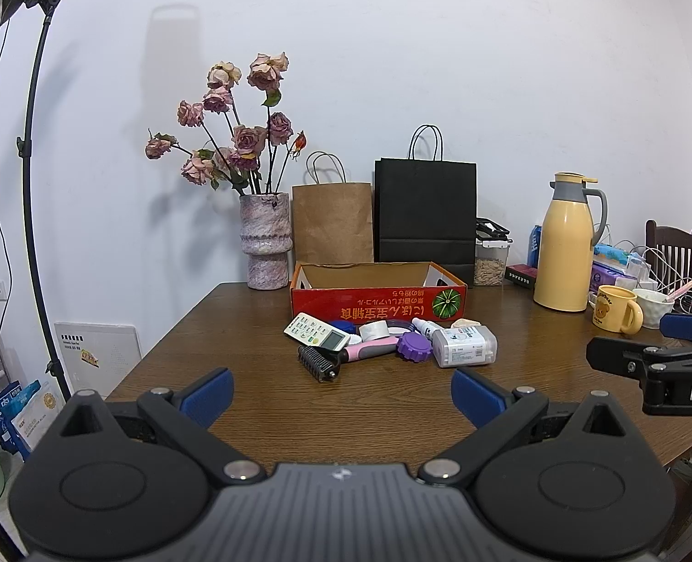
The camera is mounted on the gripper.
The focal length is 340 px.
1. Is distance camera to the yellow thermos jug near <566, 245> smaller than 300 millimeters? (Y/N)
N
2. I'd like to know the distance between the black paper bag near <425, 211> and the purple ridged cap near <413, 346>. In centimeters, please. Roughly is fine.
45 centimeters
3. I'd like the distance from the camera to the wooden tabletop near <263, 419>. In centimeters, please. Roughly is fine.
35 centimeters
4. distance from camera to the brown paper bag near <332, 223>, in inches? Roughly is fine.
34 inches
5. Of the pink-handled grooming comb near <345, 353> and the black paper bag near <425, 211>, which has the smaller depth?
the pink-handled grooming comb
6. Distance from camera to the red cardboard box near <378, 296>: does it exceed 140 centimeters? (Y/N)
N
